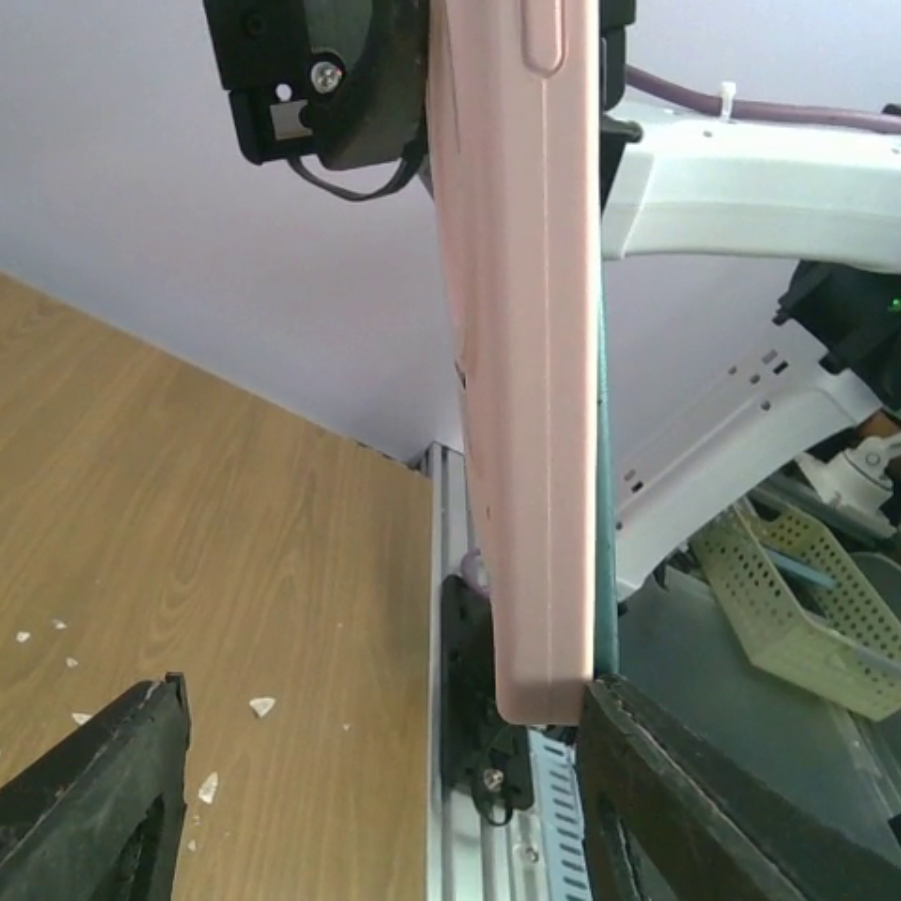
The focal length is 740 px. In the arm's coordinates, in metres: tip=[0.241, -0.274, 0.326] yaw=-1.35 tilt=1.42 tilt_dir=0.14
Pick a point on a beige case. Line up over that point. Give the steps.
Beige case: pixel (515, 98)
Where the gripper would land: below the picture
Gap right in the picture: about -0.020 m
Gap up in the picture: about 0.022 m
Picture right, in the arm's axes = (cos(yaw), sin(yaw)) = (cos(-1.35), sin(-1.35)) = (0.219, -0.976)
Picture up, in the arm's axes = (-sin(yaw), cos(yaw)) = (0.976, 0.219)
Move = gap right * picture right + gap up * picture up = -0.020 * (0.219, -0.976) + 0.022 * (0.976, 0.219) = (0.017, 0.024) m
Target = tip + move = (0.241, -0.274) + (0.017, 0.024) = (0.258, -0.250) m
Distance to move = sqrt(0.017^2 + 0.024^2) = 0.029 m
Lined up already (within 0.02 m)? 0.029 >= 0.02, so no
